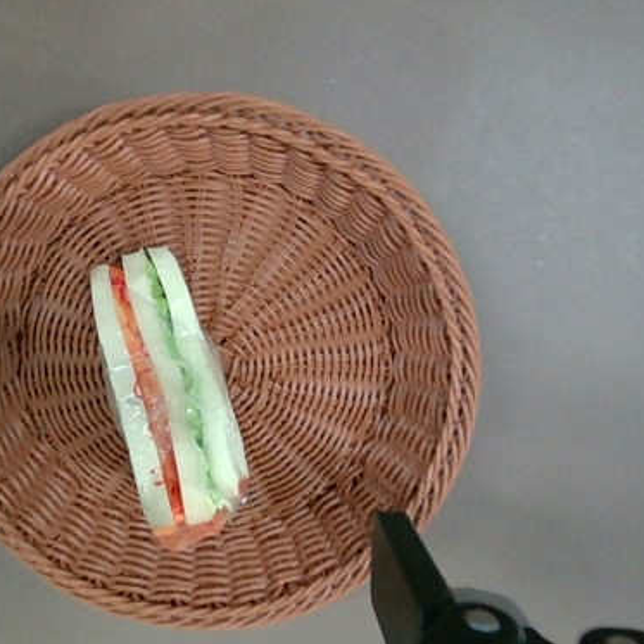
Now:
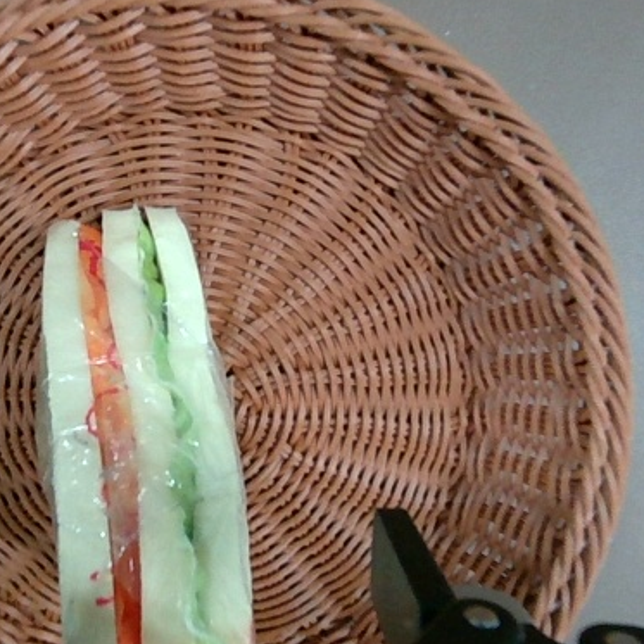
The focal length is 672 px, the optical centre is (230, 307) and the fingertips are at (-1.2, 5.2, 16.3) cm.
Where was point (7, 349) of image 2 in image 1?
[80, 350]
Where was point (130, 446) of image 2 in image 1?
[160, 400]
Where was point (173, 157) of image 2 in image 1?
[160, 208]
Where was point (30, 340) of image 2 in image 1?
[92, 342]
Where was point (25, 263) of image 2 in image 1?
[79, 294]
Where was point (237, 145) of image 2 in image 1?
[200, 192]
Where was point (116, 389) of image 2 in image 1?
[148, 369]
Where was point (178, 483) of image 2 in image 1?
[189, 416]
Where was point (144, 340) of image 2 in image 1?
[159, 337]
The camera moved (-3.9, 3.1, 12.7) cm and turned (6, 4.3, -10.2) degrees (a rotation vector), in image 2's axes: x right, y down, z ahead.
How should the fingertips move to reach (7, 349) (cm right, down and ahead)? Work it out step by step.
Match in image 1: (80, 350)
Lens distortion: small
Corrected for the turn = (80, 350) rotated by (-6, -4.3, 10.2) degrees = (13, 390)
Disparity in y = 390 - 349 = 41 px
Pixels from centre = 390 - 307 = 83 px
Depth = (focal length * move down - pixels from centre * move ahead) / disparity = (672 * 3.1 - 83 * 12.7) / 41 = (2083.2 - 1054.1) / 41 = 1029.1 / 41 = 25.1 cm
Right of the camera = (x - centre x) * depth / focal length = (7 - 230) * 25.1 / 672 = -8.3 cm
Down from the camera = (y - centre y) * depth / focal length = (349 - 307) * 25.1 / 672 = 1.6 cm
Offset = (right, down, depth) - fingertips = (-8.3, 1.6, 25.1) - (-1.2, 5.2, 16.3) = (-7.1, -3.6, 8.8) cm
Between the fingers? no
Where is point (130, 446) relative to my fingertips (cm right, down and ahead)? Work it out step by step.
Match in image 1: (160, 400)
Lens distortion: small
Corrected for the turn = (160, 400) rotated by (-6, -4.3, 10.2) degrees = (85, 455)
Disparity in x = 85 - 130 = -45 px
Pixels from centre = 85 - 230 = -145 px
Depth = (focal length * move right - pixels from centre * move ahead) / disparity = (672 * (-3.9) - (-145) * 12.7) / (-45) = (-2620.8 - (-1841.5)) / (-45) = -779.3 / (-45) = 17.3 cm
Right of the camera = (x - centre x) * depth / focal length = (130 - 230) * 17.3 / 672 = -2.6 cm
Down from the camera = (y - centre y) * depth / focal length = (446 - 307) * 17.3 / 672 = 3.6 cm
Offset = (right, down, depth) - fingertips = (-2.6, 3.6, 17.3) - (-1.2, 5.2, 16.3) = (-1.4, -1.6, 1.0) cm
Between the fingers? maybe
